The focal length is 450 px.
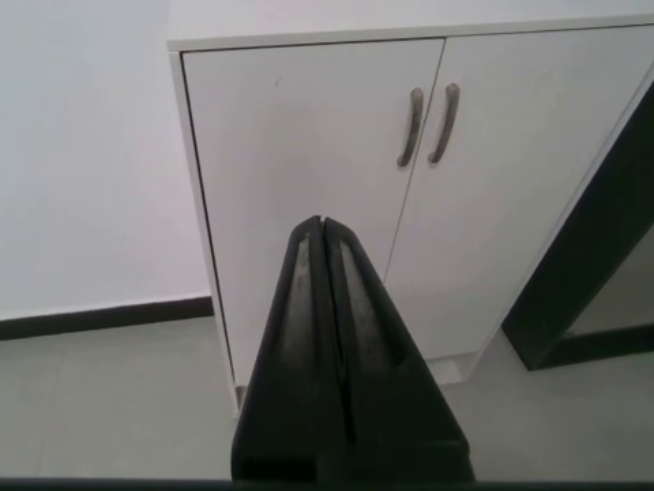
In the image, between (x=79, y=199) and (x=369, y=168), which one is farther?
(x=79, y=199)

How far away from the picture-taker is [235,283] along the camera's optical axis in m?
0.57

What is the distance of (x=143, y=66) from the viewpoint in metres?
0.62

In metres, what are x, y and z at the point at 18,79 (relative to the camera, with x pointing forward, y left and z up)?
(0.592, 0.432, 0.233)

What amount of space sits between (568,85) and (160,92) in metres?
0.53

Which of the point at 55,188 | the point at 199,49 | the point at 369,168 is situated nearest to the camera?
the point at 199,49

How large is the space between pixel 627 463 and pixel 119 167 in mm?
1087

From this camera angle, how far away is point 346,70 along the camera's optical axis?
0.41 m

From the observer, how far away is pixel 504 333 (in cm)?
107.3

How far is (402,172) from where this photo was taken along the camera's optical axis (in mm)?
509

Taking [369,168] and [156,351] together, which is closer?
[369,168]

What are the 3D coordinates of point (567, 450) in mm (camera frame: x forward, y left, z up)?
(912, -466, -400)

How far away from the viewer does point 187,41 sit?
348mm

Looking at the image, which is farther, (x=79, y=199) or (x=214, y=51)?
(x=79, y=199)

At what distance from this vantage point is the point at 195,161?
0.42 metres

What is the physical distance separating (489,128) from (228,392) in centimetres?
70.8

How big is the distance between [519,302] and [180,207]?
2.416 feet

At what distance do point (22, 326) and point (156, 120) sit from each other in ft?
1.94

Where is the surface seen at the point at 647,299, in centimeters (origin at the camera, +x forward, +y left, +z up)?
(88.5, -59.3, -10.1)

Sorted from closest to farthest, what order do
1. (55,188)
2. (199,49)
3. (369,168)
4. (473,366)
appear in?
(199,49) < (369,168) < (55,188) < (473,366)

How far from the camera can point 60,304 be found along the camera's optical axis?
35.70 inches

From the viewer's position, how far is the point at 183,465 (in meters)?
0.81

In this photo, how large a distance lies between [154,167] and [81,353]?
0.49 metres
